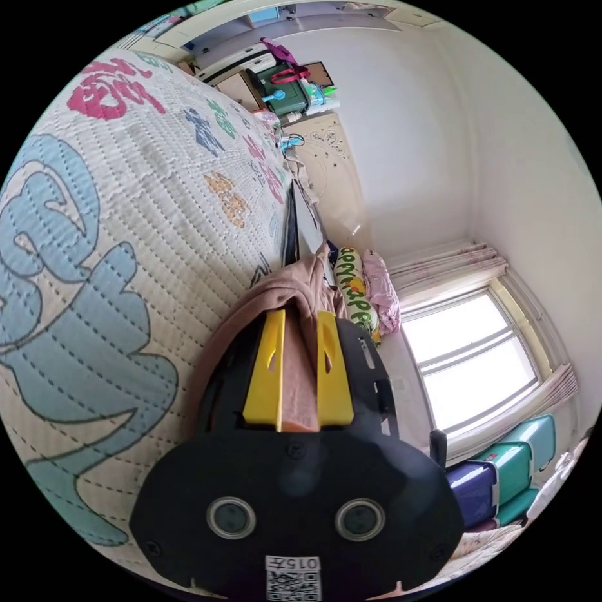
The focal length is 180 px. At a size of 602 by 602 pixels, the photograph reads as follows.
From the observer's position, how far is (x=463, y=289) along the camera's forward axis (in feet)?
7.093

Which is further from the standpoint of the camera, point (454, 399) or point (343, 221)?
point (343, 221)

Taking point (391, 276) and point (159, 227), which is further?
point (391, 276)

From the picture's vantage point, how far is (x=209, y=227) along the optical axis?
0.163 meters

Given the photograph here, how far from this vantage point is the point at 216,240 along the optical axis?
6.66 inches

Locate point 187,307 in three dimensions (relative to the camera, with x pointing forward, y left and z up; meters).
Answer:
(0.116, 0.082, -0.004)

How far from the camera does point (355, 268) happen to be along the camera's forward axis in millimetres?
2134

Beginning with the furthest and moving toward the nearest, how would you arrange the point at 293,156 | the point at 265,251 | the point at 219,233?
the point at 293,156 → the point at 265,251 → the point at 219,233

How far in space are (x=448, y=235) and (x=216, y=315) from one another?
12.596 feet

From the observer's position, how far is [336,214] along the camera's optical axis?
2367mm

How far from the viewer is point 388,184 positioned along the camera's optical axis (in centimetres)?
207.6

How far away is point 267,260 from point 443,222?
350.7cm

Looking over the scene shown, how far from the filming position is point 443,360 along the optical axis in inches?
73.36

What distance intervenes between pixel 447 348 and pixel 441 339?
168mm

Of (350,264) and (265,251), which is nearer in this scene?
(265,251)

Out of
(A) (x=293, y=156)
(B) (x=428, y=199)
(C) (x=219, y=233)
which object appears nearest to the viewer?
(C) (x=219, y=233)

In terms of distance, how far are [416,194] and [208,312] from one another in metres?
3.119

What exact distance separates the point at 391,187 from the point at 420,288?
1.499m

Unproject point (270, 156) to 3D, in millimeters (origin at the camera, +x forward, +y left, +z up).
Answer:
(688, 143, 673)

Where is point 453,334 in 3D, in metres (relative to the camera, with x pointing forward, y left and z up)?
(2.027, -2.201, -0.462)

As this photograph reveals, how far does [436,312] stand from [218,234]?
3.123 metres

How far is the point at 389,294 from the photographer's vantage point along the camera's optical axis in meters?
1.808

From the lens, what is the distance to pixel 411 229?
2521mm
